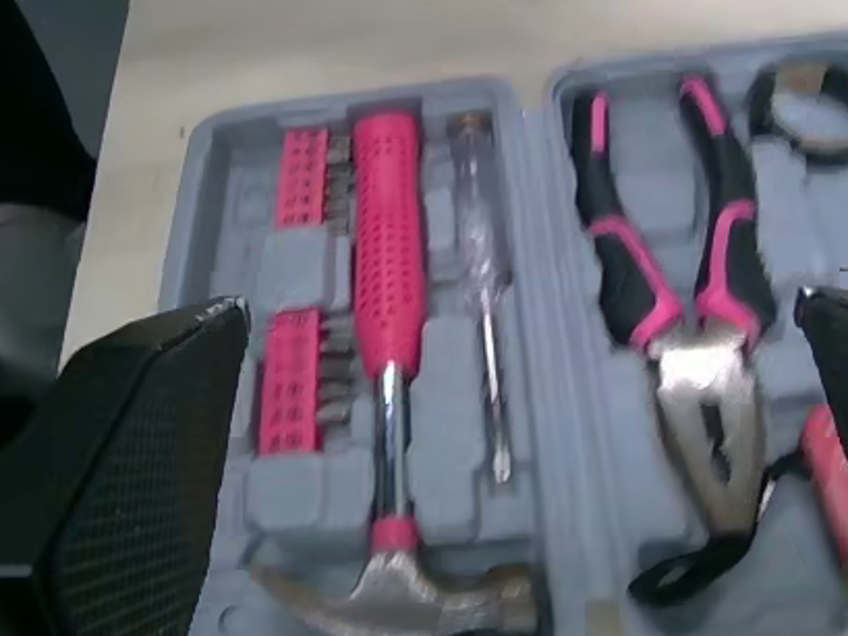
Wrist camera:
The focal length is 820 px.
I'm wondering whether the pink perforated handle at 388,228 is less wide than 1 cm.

Nope.

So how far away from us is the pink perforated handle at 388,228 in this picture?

~25.9 cm.

